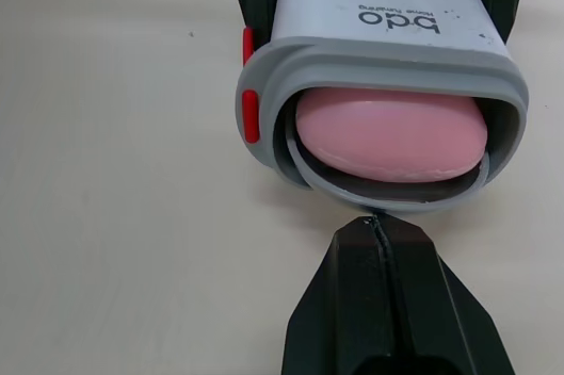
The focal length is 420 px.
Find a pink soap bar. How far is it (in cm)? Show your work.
Location: (391, 134)
Opposite edges: (297, 130), (486, 141)
Size in the image = sqrt((486 - 297)^2 + (141 - 130)^2) = 189 px
Actual size ≈ 4.8 cm
Distance from the camera = focal length * actual size / size in the image = 420 * 4.8 / 189 = 10.7 cm
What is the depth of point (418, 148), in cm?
10.1
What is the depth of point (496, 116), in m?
0.115
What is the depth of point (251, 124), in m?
0.107
